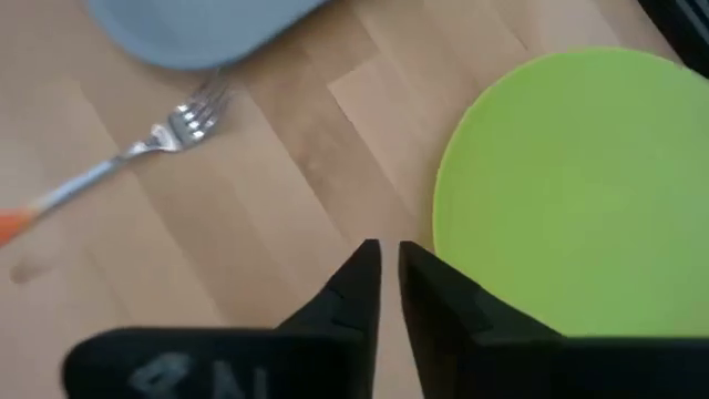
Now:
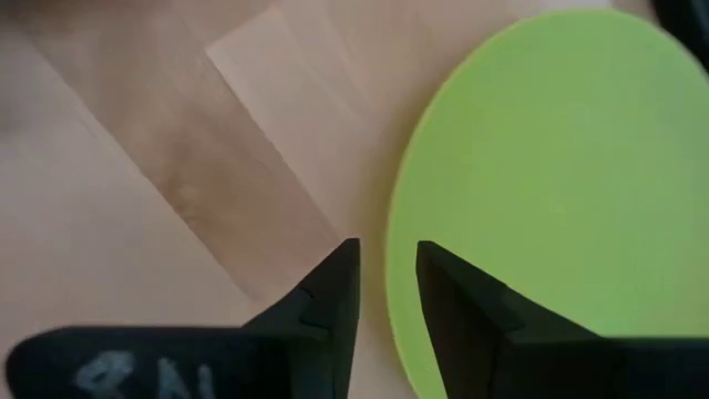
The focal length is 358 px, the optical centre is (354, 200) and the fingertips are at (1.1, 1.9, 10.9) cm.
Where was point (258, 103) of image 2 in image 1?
[356, 117]
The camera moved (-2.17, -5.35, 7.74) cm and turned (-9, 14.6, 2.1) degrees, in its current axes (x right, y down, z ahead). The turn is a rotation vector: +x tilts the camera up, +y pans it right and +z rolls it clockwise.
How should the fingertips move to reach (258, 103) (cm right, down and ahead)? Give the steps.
In image 1: (356, 117)
Lens distortion: small
Without the rotation = (356, 117) rotated by (9, -14.6, -2.1) degrees = (256, 52)
Shift in y = 52 - 103 = -51 px
Pixels from centre = 52 - 200 = -148 px
Depth = (focal length · move down - pixels from centre · move ahead) / shift = (358 · (-5.35) - (-148) · 7.74) / (-51) = (-1915.3 - (-1145.52)) / (-51) = -769.78 / (-51) = 15.1 cm
Right of the camera = (x - centre x) · depth / focal length = (258 - 354) · 15.1 / 358 = -4.0 cm
Down from the camera = (y - centre y) · depth / focal length = (103 - 200) · 15.1 / 358 = -4.1 cm
Offset = (right, down, depth) - fingertips = (-4.0, -4.1, 15.1) - (1.1, 1.9, 10.9) = (-5.1, -6.0, 4.2) cm
Would closing now pinch that exact spot? no
